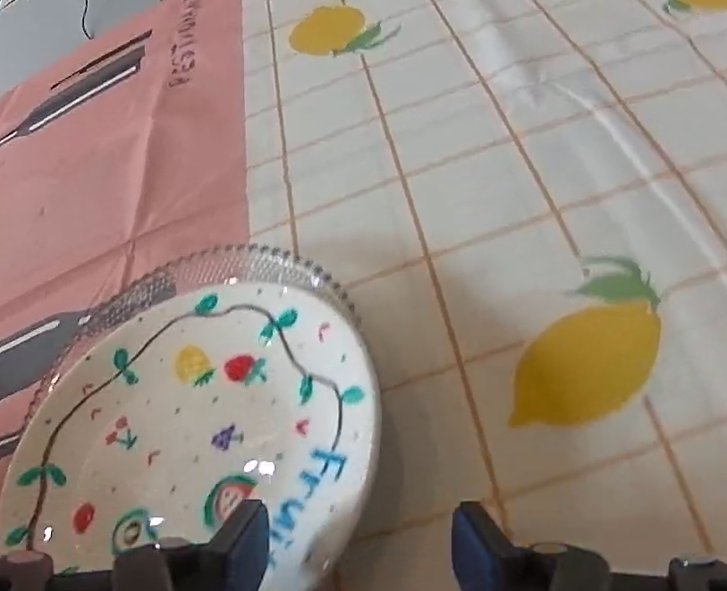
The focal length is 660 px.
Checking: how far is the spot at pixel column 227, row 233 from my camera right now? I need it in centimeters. Close to 29.1 centimetres.
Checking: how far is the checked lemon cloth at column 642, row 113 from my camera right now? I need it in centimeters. Close to 25.1 centimetres.
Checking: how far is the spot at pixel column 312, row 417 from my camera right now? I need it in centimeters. Close to 18.1 centimetres.
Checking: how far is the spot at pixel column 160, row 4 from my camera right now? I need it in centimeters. Close to 53.5 centimetres.
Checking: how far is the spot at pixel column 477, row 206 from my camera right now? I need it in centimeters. Close to 24.8 centimetres.
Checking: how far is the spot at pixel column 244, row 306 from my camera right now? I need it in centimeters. Close to 21.0 centimetres.
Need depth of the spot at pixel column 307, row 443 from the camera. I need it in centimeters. Roughly 17.8 centimetres from the viewpoint.
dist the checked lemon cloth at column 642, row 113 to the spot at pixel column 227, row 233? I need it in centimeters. I get 18.4 centimetres.
